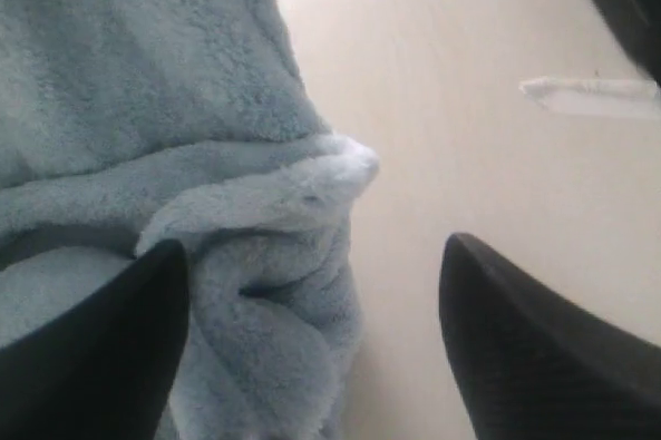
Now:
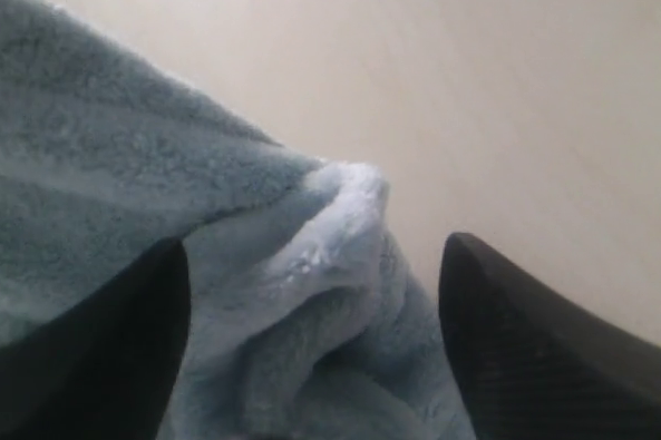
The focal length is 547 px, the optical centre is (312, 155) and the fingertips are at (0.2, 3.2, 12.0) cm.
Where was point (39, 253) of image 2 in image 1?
[81, 84]
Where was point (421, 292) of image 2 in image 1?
[350, 273]
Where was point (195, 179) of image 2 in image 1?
[251, 82]
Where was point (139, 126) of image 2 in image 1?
[241, 18]
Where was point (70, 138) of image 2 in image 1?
out of view
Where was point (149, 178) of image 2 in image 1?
[224, 60]
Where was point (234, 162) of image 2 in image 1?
[281, 87]
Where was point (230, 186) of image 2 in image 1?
[267, 105]
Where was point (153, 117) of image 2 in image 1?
[251, 19]
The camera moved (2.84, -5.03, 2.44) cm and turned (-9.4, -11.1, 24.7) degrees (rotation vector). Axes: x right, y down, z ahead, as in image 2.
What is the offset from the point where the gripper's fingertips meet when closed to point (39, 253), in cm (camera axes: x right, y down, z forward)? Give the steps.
Same point in image 1: (81, 84)
Lens distortion: small
With the camera's turn undone = (81, 84) rotated by (9.4, 11.1, -24.7) degrees = (165, 78)
Disparity in y = 78 - 253 = -175 px
Pixels from centre = 78 - 155 = -77 px
Depth = (focal length × move down - pixels from centre × move ahead) / disparity = (547 × (-5.03) - (-77) × 2.44) / (-175) = (-2751.41 - (-187.88)) / (-175) = -2563.53 / (-175) = 14.6 cm
Right of the camera = (x - centre x) × depth / focal length = (39 - 312) × 14.6 / 547 = -7.3 cm
Down from the camera = (y - centre y) × depth / focal length = (253 - 155) × 14.6 / 547 = 2.6 cm
Offset = (right, down, depth) - fingertips = (-7.3, 2.6, 14.6) - (0.2, 3.2, 12.0) = (-7.5, -0.6, 2.6) cm
Between the fingers? no
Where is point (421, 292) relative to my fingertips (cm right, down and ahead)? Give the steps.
Same point in image 1: (350, 273)
Lens distortion: small
With the camera's turn undone = (350, 273) rotated by (9.4, 11.1, -24.7) degrees = (483, 137)
Disparity in y = 137 - 292 = -155 px
Pixels from centre = 137 - 155 = -18 px
Depth = (focal length × move down - pixels from centre × move ahead) / disparity = (547 × (-5.03) - (-18) × 2.44) / (-155) = (-2751.41 - (-43.92)) / (-155) = -2707.49 / (-155) = 17.5 cm
Right of the camera = (x - centre x) × depth / focal length = (421 - 312) × 17.5 / 547 = 3.5 cm
Down from the camera = (y - centre y) × depth / focal length = (292 - 155) × 17.5 / 547 = 4.4 cm
Offset = (right, down, depth) - fingertips = (3.5, 4.4, 17.5) - (0.2, 3.2, 12.0) = (3.3, 1.2, 5.5) cm
Between the fingers? no
